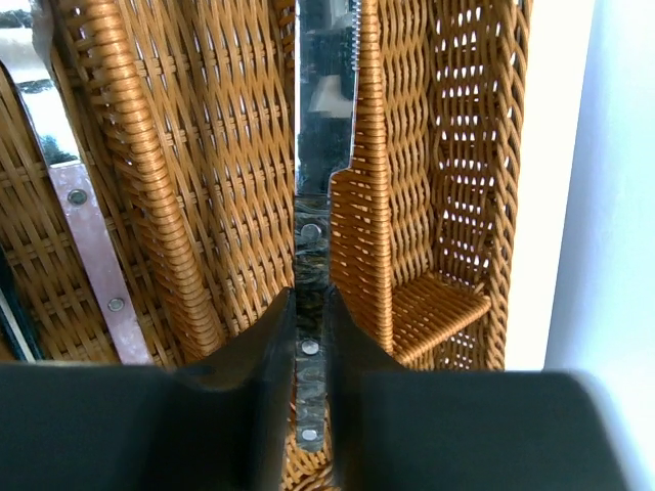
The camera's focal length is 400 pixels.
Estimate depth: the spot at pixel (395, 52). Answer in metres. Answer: approximately 0.217m
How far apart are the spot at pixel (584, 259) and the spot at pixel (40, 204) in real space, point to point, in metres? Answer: approximately 0.479m
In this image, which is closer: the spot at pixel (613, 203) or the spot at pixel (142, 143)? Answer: the spot at pixel (142, 143)
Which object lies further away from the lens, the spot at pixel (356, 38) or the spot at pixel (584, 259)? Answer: the spot at pixel (584, 259)
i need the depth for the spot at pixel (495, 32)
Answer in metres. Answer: approximately 0.197m
